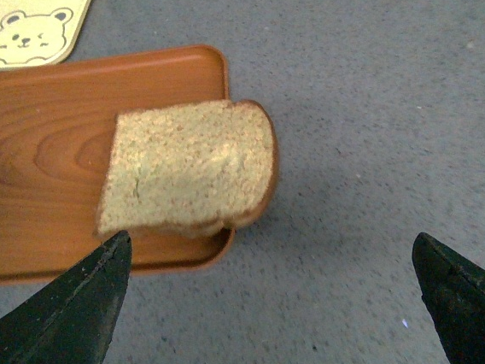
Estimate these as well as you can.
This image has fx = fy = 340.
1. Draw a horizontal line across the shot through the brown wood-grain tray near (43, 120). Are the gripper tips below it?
Yes.
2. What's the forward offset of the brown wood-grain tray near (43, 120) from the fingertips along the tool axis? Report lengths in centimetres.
23.9 cm along the approach axis.
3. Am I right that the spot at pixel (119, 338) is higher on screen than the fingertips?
No.
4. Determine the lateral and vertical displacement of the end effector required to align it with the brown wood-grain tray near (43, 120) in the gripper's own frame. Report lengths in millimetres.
Move 210 mm left and 61 mm down.
